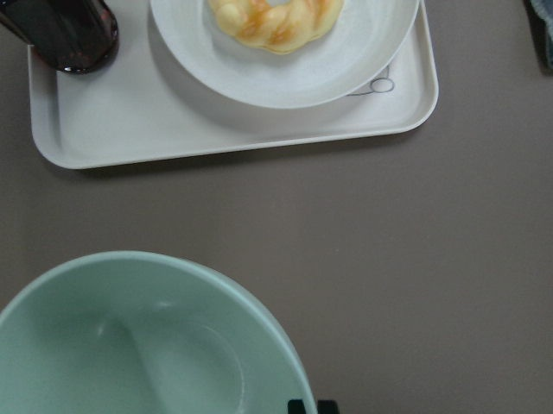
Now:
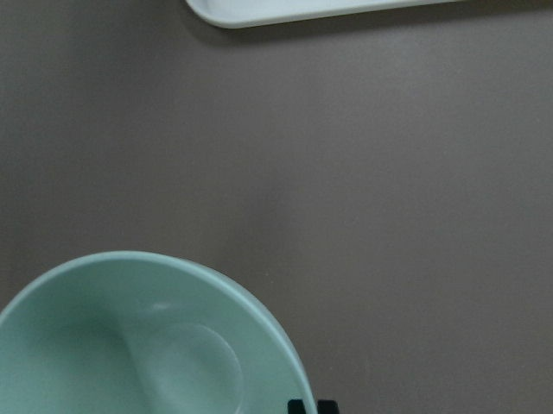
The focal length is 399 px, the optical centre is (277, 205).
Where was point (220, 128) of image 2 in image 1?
[50, 260]
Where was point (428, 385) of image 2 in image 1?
out of view
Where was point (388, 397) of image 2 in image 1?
out of view
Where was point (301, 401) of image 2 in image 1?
on the gripper
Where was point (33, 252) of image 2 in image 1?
out of view
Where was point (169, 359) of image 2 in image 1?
out of view
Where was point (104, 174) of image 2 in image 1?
out of view
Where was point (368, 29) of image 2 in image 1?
[179, 175]
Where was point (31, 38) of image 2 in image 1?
out of view
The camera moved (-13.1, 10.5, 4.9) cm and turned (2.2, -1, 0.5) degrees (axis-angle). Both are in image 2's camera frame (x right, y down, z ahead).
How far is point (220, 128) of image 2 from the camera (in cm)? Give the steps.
In image 1: (50, 260)
Lens distortion: small
Corrected for the turn = (50, 260) rotated by (-2.2, 1, -0.5) degrees = (58, 277)
Shift in x = 58 - 220 = -162 px
Pixels from centre = 58 - 277 = -219 px
Depth = (focal length * move right - pixels from centre * move ahead) / shift = (399 * (-13.1) - (-219) * 4.9) / (-162) = (-5226.9 - (-1073.1)) / (-162) = -4153.8 / (-162) = 25.6 cm
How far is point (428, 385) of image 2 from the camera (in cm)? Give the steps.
In image 1: out of view, so can't triangulate
Depth by eye ~ 23.2 cm
